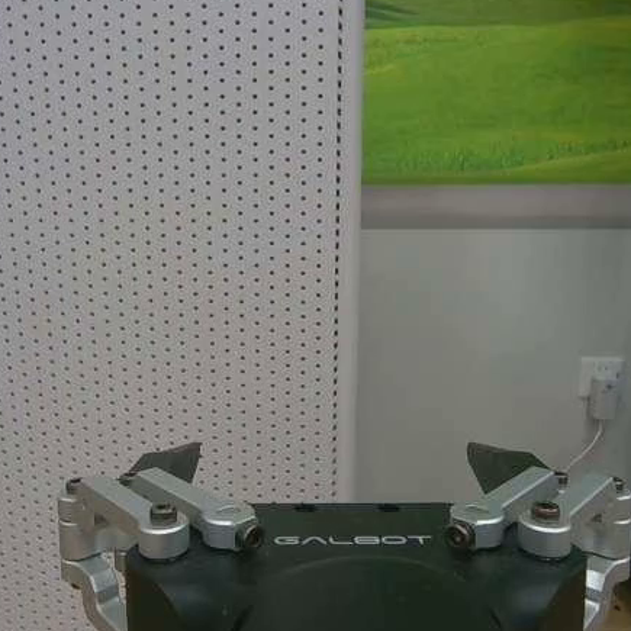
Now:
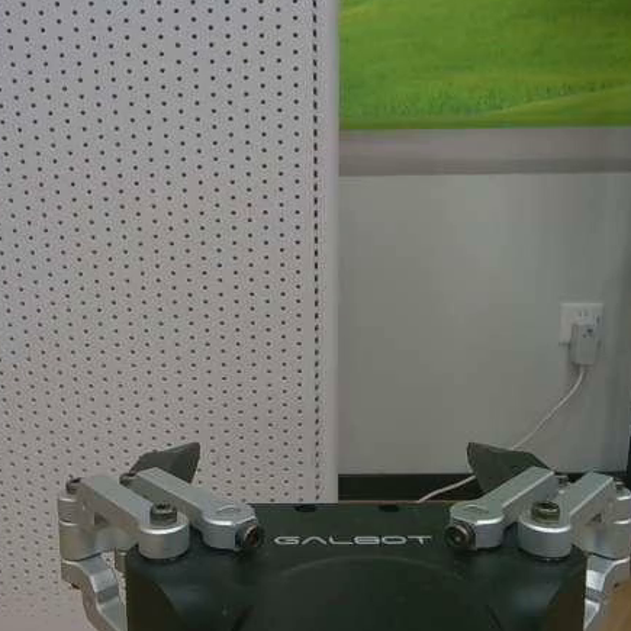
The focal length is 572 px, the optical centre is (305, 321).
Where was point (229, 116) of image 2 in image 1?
[254, 201]
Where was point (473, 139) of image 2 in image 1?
[494, 195]
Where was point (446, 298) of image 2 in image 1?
[464, 350]
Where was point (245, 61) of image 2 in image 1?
[271, 149]
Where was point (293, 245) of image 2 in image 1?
[313, 324]
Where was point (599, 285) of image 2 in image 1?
[619, 340]
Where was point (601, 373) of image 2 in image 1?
[620, 428]
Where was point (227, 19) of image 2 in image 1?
[254, 109]
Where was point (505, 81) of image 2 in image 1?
[527, 139]
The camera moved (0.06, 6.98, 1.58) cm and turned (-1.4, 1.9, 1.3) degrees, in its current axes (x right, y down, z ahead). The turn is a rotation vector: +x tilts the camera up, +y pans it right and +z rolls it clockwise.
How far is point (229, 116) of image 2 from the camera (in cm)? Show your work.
Match in image 1: (254, 201)
Lens distortion: small
Without the rotation = (254, 201) rotated by (1.4, -1.9, -1.3) degrees = (232, 187)
Parallax in y = 187 − 116 = 71 px
Pixels from centre = 187 − 321 = -134 px
Depth = (focal length × move down − pixels from centre × move ahead) ÷ parallax = (572 × 6.98 − (-134) × 1.58) ÷ 71 = (3992.56 − (-211.72)) ÷ 71 = 4204.28 ÷ 71 = 59.2 cm
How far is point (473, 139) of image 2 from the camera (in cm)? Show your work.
Match in image 1: (494, 195)
Lens distortion: small
Without the rotation = (494, 195) rotated by (1.4, -1.9, -1.3) degrees = (471, 178)
Parallax in y = 178 − 139 = 39 px
Pixels from centre = 178 − 321 = -143 px
Depth = (focal length × move down − pixels from centre × move ahead) ÷ parallax = (572 × 6.98 − (-143) × 1.58) ÷ 39 = (3992.56 − (-225.94)) ÷ 39 = 4218.5 ÷ 39 = 108.2 cm
